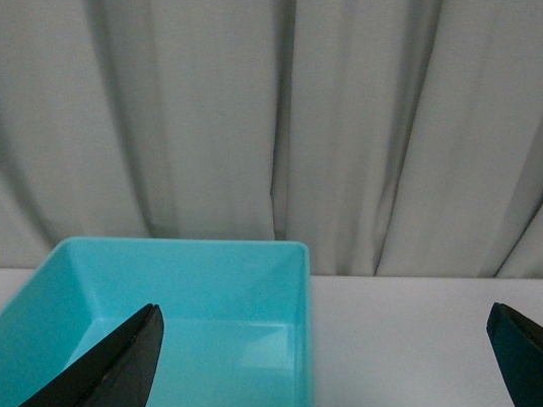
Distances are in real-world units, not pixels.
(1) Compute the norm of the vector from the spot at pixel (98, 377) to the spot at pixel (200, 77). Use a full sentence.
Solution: In the real scene, the spot at pixel (98, 377) and the spot at pixel (200, 77) are separated by 0.324 m, point to point.
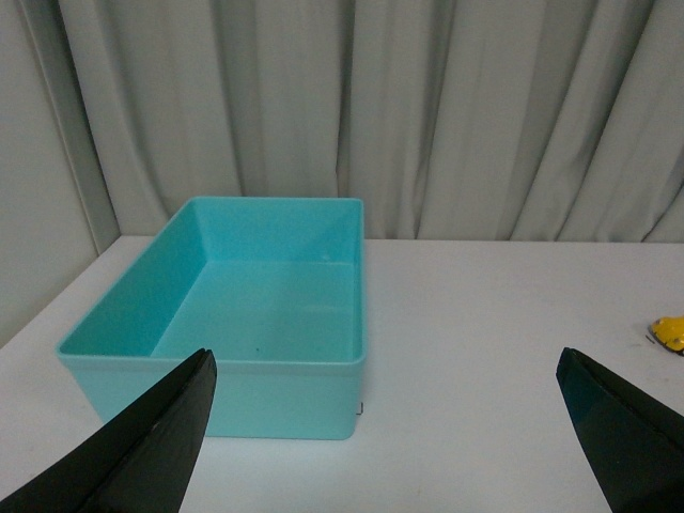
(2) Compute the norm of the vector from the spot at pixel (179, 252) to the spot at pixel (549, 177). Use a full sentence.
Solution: In the real scene, the spot at pixel (179, 252) and the spot at pixel (549, 177) are separated by 0.517 m, point to point.
